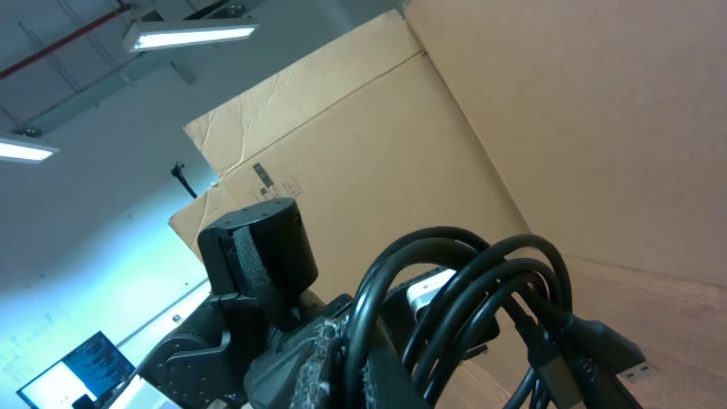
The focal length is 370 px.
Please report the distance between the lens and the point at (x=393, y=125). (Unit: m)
1.112 meters

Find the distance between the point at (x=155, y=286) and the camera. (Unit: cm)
439.8 centimeters

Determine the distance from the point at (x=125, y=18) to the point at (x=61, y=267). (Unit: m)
3.036 meters

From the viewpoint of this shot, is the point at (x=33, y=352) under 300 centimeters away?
no

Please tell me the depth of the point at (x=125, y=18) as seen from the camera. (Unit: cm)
438.2 centimeters

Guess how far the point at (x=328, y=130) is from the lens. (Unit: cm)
108.1 centimeters

